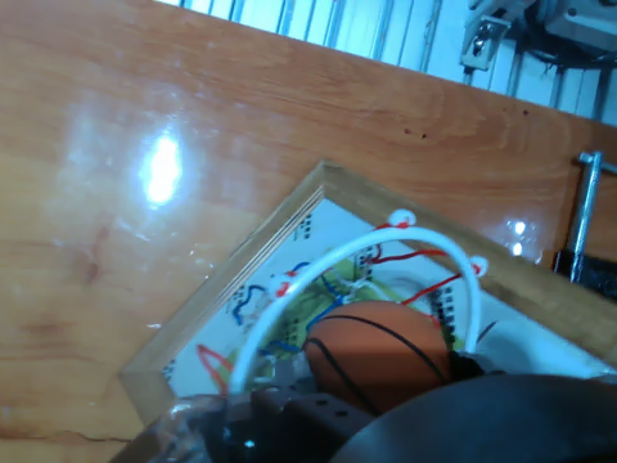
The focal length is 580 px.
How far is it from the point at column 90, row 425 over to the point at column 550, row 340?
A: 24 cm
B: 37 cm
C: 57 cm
B
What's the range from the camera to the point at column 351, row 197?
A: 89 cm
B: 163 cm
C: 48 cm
C
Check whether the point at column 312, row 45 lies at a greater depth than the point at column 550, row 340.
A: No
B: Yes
B
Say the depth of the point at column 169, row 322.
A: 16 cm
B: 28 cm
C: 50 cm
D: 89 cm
C
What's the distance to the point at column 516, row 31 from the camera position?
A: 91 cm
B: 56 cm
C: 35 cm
B
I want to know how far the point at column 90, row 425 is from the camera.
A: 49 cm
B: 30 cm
A
